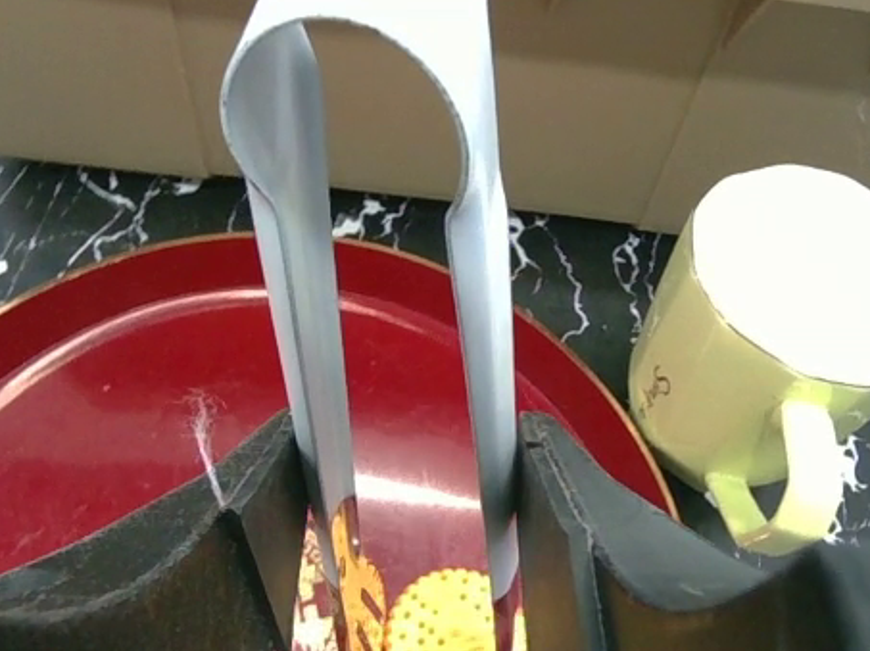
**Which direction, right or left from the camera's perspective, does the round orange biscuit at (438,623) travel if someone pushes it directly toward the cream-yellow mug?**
right

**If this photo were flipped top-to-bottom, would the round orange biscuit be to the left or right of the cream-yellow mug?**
left

